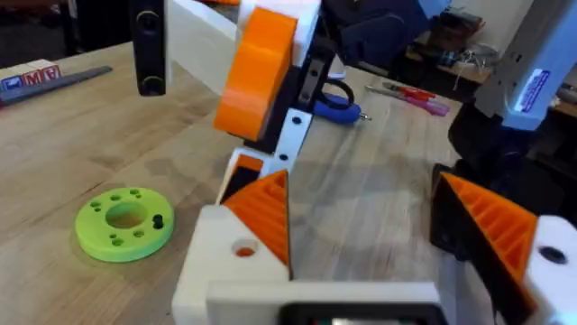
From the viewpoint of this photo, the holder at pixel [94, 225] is 31 cm away.
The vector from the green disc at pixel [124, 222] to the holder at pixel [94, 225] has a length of 3 cm.
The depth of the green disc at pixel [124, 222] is 34 cm.
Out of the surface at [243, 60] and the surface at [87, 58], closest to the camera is the surface at [243, 60].
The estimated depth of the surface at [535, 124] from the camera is 37 cm.
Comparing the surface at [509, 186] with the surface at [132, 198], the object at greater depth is the surface at [509, 186].
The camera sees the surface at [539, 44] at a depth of 33 cm.
